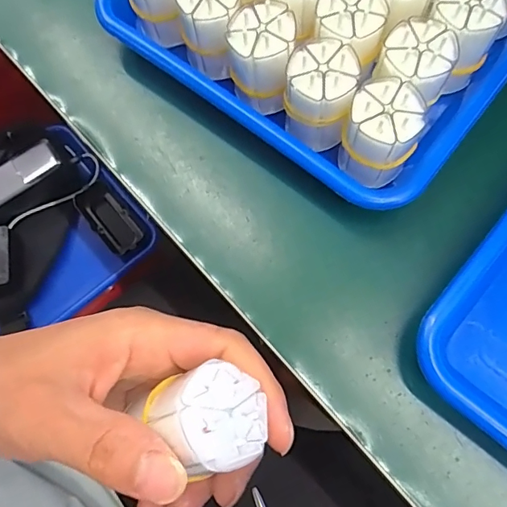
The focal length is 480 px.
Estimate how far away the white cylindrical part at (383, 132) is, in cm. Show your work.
Opposite edges: (408, 81), (353, 178)
Real size ≈ 6.2 cm
Size in the image = √((408 - 353)² + (178 - 81)²) = 112 px
Distance = focal length · real size / size in the image = 480 · 6.2 / 112 = 26.6 cm
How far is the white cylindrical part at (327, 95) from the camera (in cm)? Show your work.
Opposite edges: (338, 39), (303, 143)
Real size ≈ 6.3 cm
Size in the image = √((338 - 303)² + (143 - 39)²) = 110 px
Distance = focal length · real size / size in the image = 480 · 6.3 / 110 = 27.5 cm
